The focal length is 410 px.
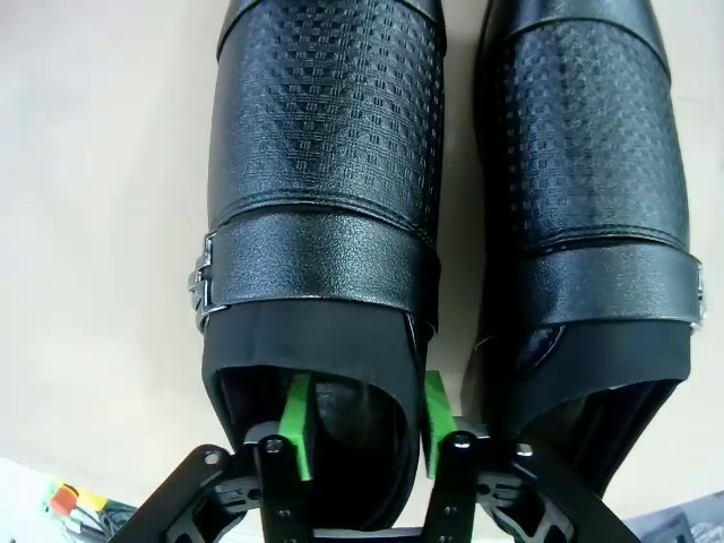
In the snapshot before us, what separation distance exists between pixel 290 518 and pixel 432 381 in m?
0.067

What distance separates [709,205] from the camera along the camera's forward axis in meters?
0.164

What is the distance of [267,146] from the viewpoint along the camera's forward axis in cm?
10.6

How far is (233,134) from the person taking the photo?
11.1 cm

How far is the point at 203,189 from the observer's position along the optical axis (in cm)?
17.7

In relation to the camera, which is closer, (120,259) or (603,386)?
(603,386)

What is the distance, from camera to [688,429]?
0.231 metres

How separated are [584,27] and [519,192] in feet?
0.203

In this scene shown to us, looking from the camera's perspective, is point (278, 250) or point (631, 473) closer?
point (278, 250)

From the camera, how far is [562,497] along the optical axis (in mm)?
76

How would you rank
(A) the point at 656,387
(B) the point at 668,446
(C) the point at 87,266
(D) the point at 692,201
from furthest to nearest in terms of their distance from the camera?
(B) the point at 668,446
(C) the point at 87,266
(D) the point at 692,201
(A) the point at 656,387

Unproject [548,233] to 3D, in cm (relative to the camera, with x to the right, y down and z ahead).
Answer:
(5.5, -1.4, 11.3)

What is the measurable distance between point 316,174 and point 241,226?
0.023 metres

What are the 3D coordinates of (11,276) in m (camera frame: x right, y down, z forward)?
(-0.234, -0.002, 0.203)

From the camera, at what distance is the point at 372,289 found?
97 millimetres

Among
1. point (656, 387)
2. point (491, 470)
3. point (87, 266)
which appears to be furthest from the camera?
point (87, 266)

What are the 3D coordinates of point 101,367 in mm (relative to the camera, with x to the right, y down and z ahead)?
(-169, 56, 225)

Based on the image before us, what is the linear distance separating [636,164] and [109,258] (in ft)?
0.785

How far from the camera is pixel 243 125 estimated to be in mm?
110

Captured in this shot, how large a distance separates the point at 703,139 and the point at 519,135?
13.2cm

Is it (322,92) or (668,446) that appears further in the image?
(668,446)

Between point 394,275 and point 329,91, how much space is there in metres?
0.054

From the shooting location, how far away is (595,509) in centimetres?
7.0
